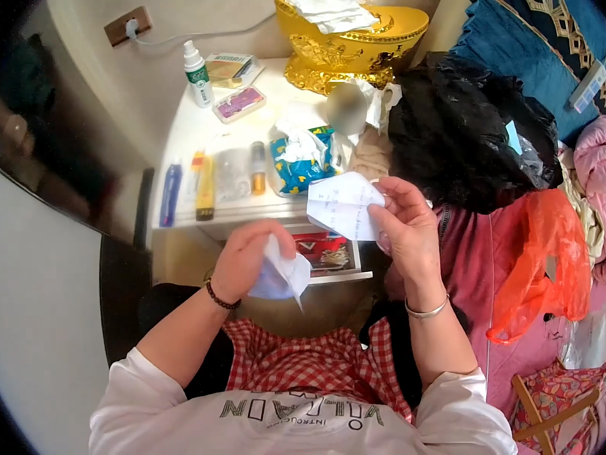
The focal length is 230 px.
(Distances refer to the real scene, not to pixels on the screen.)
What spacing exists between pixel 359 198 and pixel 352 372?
33.4 centimetres

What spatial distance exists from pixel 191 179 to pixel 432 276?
1.205 ft

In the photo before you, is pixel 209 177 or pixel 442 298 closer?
pixel 442 298

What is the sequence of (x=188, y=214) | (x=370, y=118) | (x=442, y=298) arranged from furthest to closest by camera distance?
(x=188, y=214) → (x=370, y=118) → (x=442, y=298)

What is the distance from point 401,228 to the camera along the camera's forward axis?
0.242 m

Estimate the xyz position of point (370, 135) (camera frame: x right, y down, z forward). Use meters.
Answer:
(0.111, -0.152, 0.354)

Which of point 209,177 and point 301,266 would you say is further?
point 209,177

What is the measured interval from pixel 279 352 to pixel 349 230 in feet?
1.000

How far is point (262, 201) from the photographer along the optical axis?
33.4cm

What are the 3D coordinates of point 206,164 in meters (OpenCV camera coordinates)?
(-0.157, -0.102, 0.346)

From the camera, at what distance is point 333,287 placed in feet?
3.316

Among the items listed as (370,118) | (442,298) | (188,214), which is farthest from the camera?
(188,214)

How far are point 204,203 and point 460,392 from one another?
1.440 feet

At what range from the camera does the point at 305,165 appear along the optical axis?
0.322 meters

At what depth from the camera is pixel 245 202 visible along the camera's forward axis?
335 mm

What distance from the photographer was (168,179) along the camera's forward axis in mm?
329

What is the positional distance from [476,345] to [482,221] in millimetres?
243

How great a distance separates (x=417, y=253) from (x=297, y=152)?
0.204 m

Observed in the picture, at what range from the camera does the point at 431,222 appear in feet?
0.785

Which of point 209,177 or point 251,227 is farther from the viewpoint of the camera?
point 209,177

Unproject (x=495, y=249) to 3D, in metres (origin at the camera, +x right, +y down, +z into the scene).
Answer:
(0.356, 0.040, 0.323)

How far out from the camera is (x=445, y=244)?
15.61 inches

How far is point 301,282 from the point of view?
28.9 cm
